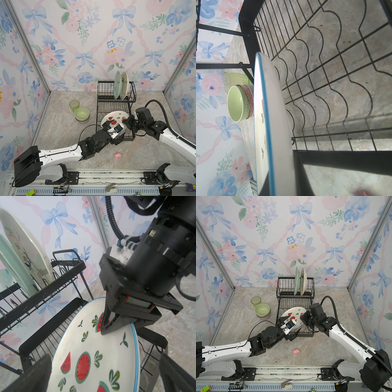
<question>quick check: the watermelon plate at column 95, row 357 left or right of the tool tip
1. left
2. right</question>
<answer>1</answer>
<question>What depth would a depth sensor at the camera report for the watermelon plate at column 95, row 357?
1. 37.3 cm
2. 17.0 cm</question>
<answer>2</answer>
